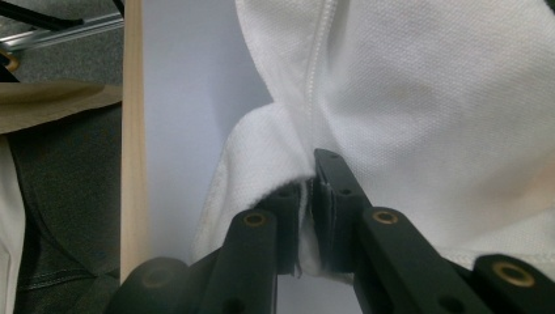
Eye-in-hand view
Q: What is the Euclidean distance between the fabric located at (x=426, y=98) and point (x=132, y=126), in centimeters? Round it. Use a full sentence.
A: The distance from the fabric located at (x=426, y=98) to point (x=132, y=126) is 18 cm.
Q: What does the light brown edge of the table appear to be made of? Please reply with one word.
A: Wood
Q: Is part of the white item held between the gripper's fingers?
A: Yes, it is.
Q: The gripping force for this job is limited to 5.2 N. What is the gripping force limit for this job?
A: 5.2 N
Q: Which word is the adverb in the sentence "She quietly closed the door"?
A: The word "quietly".
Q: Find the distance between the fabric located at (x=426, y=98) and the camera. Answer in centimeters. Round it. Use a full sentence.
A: The picture puts the fabric located at (x=426, y=98) at a depth of 11 cm.
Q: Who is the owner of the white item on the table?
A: The photo cannot show who owns the white item.
